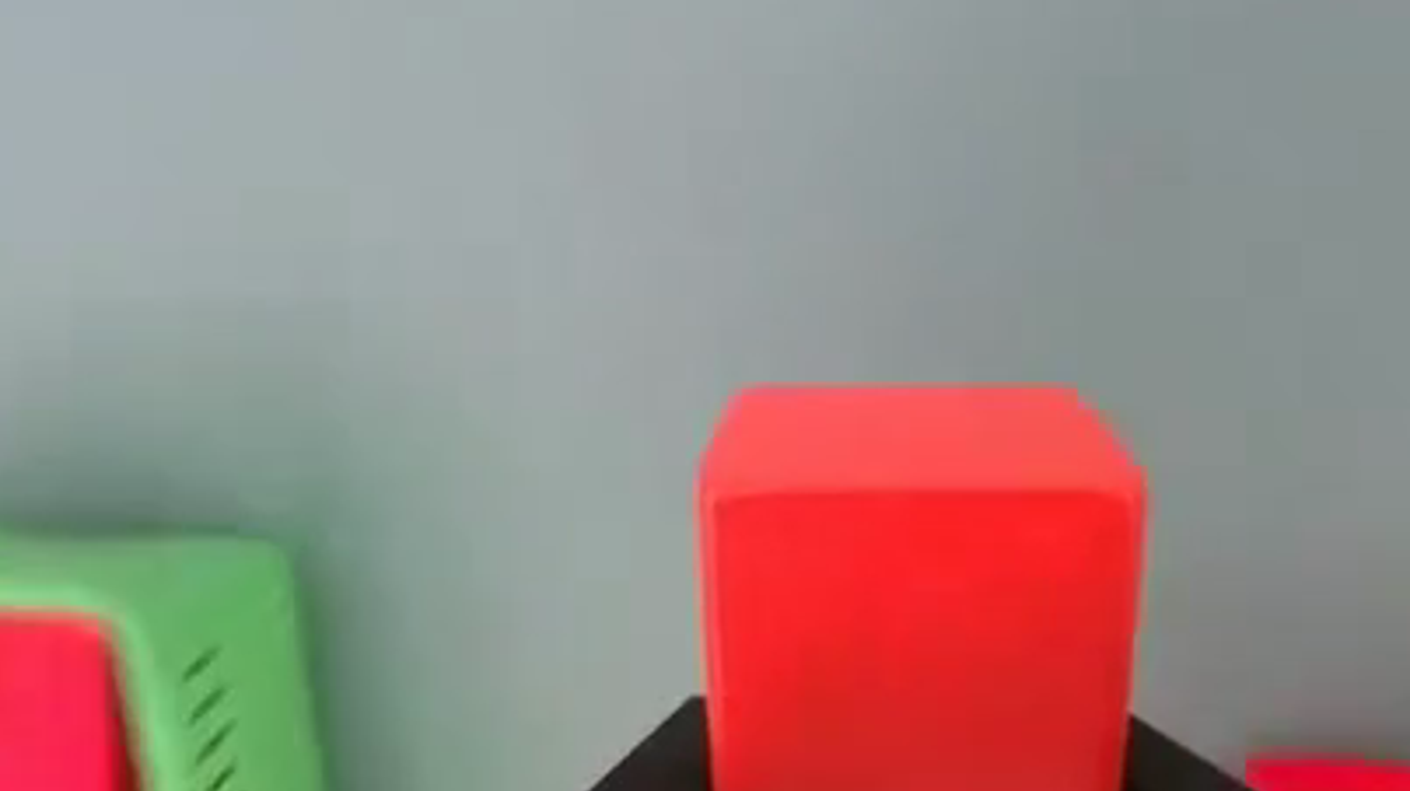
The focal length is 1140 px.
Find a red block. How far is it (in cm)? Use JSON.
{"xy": [925, 519], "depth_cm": 7.4}
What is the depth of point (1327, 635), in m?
0.191
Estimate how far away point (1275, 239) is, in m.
0.171
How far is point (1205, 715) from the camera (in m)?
0.198
